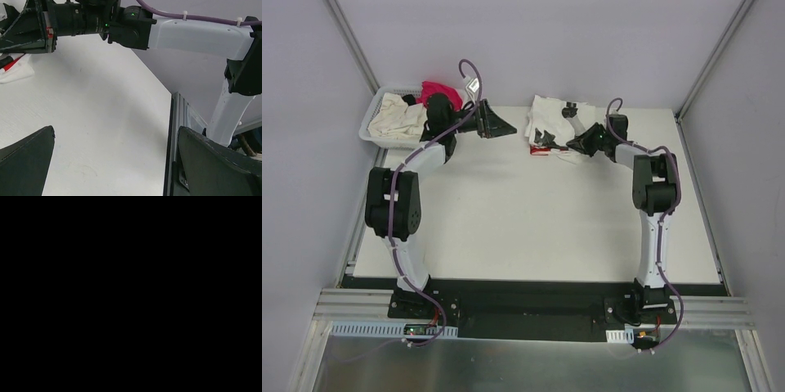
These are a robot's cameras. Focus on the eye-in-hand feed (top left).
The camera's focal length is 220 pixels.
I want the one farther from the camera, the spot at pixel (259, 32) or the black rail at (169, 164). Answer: Probably the black rail at (169, 164).
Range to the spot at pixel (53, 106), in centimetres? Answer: Depth: 42.5 centimetres.
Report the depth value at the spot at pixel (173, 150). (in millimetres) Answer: The depth is 690 millimetres.
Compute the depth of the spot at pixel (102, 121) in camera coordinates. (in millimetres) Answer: That's 511 millimetres.
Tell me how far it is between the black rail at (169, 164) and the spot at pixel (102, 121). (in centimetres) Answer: Just about 26.2 centimetres.
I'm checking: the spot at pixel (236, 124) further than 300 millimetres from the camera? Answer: yep
